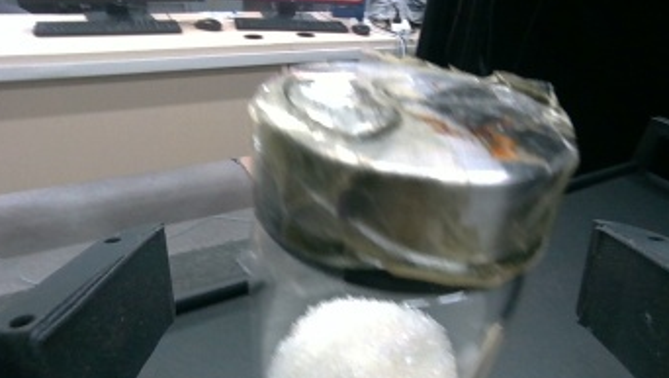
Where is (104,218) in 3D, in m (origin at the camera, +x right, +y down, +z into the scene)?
(-0.958, 0.123, 1.774)

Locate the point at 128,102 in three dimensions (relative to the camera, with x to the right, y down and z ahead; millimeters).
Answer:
(-632, -263, 1316)

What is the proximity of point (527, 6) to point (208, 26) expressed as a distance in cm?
112.7

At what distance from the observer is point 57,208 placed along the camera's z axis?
181.2 cm

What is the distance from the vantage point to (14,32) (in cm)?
143.3

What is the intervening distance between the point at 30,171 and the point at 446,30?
4.230 ft

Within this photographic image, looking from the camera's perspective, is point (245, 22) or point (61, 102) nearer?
point (61, 102)

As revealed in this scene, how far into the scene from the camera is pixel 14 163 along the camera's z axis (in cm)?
123.4

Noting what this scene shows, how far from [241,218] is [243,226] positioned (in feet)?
0.186

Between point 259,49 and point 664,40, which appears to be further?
point 259,49

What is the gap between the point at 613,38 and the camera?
1000mm

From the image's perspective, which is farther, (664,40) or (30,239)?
(30,239)

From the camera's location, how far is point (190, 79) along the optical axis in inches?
54.64

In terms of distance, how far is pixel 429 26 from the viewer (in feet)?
3.953

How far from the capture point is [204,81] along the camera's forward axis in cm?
141.6

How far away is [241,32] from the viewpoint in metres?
1.650

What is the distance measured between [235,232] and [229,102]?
1.737 feet
